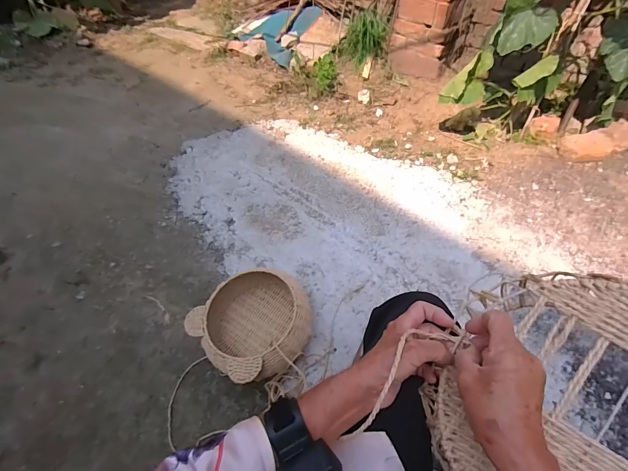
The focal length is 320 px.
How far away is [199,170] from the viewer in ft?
4.82

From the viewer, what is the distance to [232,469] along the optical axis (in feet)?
0.95

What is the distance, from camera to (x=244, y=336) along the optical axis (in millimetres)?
941

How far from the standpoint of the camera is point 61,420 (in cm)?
83.1

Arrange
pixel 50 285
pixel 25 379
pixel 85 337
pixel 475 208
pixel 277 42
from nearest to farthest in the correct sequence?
pixel 25 379 → pixel 85 337 → pixel 50 285 → pixel 475 208 → pixel 277 42

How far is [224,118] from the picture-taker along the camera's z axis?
1.80 m

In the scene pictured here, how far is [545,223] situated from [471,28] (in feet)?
4.74

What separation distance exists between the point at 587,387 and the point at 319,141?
1.37 m

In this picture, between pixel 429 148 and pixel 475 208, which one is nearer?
pixel 475 208

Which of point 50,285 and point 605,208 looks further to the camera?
point 605,208

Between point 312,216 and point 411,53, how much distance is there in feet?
4.67

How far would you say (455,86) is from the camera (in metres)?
1.33

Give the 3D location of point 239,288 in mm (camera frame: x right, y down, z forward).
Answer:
(-234, 165, 999)

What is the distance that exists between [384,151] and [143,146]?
3.886 ft

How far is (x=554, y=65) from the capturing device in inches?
51.25

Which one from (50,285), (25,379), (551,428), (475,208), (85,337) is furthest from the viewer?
(475,208)

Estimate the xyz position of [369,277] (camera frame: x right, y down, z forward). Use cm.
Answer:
(18.5, 14.0, 106.6)

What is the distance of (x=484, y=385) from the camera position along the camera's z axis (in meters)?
0.28

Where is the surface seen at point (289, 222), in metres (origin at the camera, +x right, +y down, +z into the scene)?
(-0.096, -0.052, 1.243)

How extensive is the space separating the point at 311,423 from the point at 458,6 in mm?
2301

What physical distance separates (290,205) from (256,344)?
1.934ft

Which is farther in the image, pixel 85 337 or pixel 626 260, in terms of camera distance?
pixel 626 260

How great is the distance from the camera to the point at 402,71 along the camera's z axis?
2.04 meters
